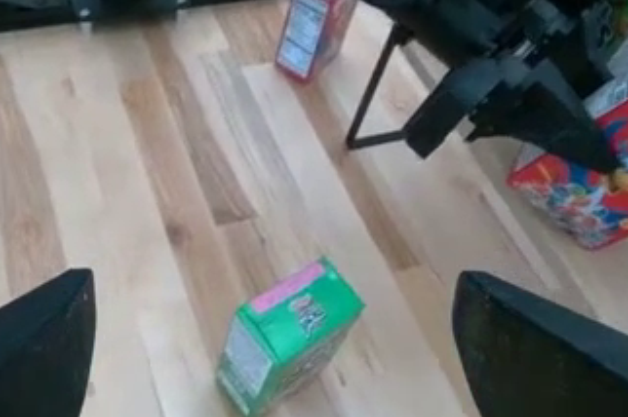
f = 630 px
> Tell me the up/down offset of the green cereal box located at <293, 324> relative to the end effector's line of sight in the wrist image. A rough figure will do.
150mm down
> Sideways, where's the green cereal box located at <293, 324> compared to the fingertips? A rough figure will do.
32mm right
> Along the approach vector, what's the offset from the TCP to the green cereal box located at <293, 324>? A rough figure will do.
228mm
